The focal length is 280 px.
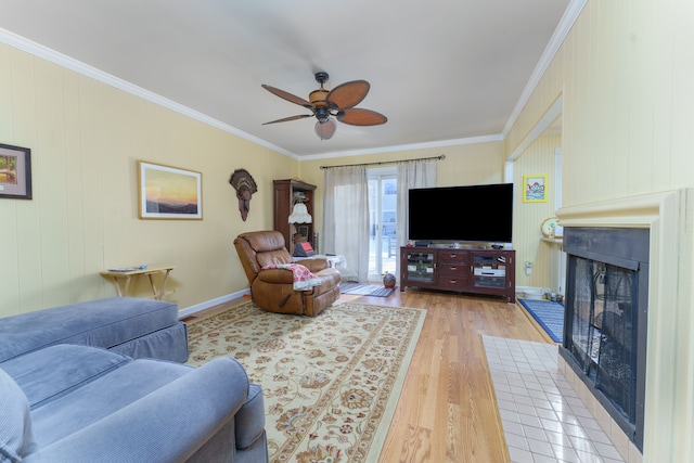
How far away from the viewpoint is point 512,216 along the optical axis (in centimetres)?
384

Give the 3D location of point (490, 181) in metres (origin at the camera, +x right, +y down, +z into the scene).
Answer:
(2.22, -0.77, 4.34)

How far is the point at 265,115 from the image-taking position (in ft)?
11.5

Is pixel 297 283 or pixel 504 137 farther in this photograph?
pixel 504 137

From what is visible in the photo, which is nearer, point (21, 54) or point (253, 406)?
point (253, 406)

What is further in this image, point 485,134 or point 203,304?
point 485,134

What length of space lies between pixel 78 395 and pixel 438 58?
2.98 m

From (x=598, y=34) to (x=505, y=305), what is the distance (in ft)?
9.91

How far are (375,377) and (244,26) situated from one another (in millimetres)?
2591

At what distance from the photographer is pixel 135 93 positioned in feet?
9.20

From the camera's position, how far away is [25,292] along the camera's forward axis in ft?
6.97

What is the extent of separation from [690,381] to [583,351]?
0.91 meters

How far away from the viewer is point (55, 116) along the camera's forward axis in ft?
7.51

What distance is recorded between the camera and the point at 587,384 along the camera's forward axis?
156 cm

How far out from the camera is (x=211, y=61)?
2.36 meters

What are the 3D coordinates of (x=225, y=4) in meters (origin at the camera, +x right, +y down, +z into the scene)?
(-0.76, -1.42, 1.76)

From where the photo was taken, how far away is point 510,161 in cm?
404

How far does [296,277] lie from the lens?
3076 millimetres

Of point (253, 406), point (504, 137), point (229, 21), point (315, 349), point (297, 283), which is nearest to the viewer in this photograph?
point (253, 406)

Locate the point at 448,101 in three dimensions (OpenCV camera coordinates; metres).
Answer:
(1.13, -1.45, 3.13)

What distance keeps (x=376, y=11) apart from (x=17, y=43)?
8.56 feet

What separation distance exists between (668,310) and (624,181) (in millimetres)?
609

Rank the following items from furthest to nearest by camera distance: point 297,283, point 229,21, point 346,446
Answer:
point 297,283
point 229,21
point 346,446
